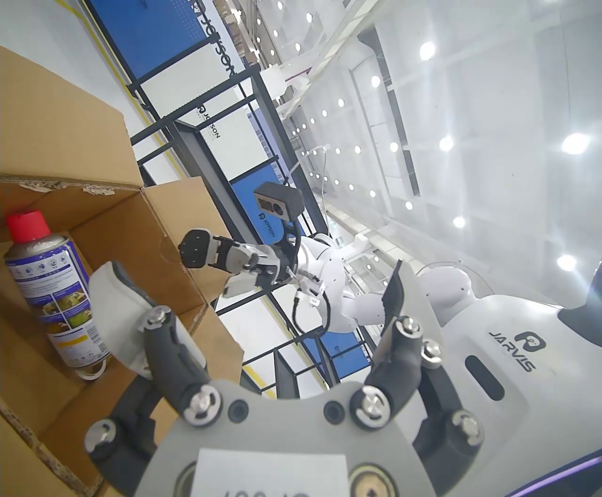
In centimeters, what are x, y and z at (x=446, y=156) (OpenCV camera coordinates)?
(295.7, -179.1, 406.8)

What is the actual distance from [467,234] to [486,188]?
1100 mm

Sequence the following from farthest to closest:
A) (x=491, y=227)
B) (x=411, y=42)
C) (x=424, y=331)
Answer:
(x=491, y=227) → (x=411, y=42) → (x=424, y=331)

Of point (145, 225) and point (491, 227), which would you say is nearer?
point (145, 225)

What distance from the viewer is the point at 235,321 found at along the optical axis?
2.264 m

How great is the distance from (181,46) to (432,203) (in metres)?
5.130

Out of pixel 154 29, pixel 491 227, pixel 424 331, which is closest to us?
pixel 424 331

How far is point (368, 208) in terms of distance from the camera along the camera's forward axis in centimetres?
663.6

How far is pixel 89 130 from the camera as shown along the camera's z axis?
258mm

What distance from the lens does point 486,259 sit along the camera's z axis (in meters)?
4.473

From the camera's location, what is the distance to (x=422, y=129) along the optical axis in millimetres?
4152

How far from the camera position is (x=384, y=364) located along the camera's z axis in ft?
0.231

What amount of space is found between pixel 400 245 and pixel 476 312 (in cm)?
623.9

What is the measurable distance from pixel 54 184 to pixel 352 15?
17.476ft

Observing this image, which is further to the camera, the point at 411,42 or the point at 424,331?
the point at 411,42

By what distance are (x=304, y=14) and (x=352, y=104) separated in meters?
2.050

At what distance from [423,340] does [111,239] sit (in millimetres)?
466

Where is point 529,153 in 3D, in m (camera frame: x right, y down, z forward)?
(3.563, -1.457, 3.026)

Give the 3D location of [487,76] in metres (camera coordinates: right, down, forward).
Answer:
(2.856, -2.514, 2.916)

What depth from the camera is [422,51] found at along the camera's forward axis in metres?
3.393

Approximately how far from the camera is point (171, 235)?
38.7 cm

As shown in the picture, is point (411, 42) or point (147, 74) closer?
point (147, 74)

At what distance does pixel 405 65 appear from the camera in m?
3.720
